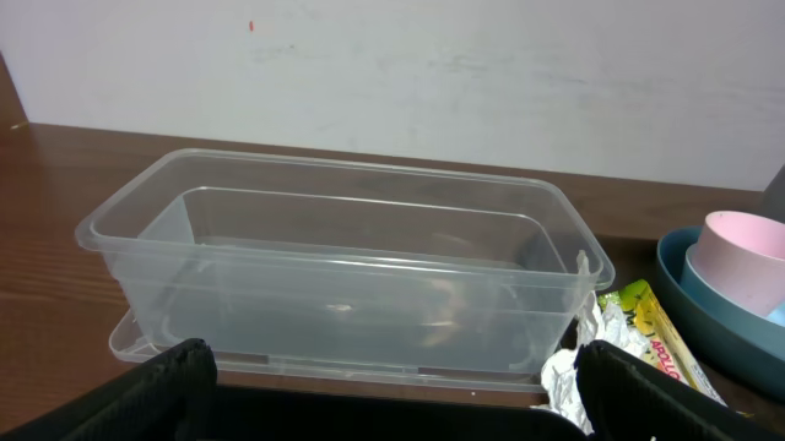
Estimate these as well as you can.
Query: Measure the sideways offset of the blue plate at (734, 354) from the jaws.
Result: Probably 9.7 inches right.
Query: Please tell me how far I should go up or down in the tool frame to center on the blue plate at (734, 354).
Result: The gripper's vertical error to the blue plate at (734, 354), expressed in its own frame, is 5.5 inches down.
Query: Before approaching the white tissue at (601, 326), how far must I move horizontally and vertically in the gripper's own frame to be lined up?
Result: The gripper should go 5.6 inches right and 4.4 inches down.
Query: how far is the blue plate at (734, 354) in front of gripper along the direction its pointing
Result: The blue plate at (734, 354) is 5.7 inches ahead.
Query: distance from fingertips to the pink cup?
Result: Looks like 13.0 inches.
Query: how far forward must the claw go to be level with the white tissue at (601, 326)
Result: About 5.6 inches.
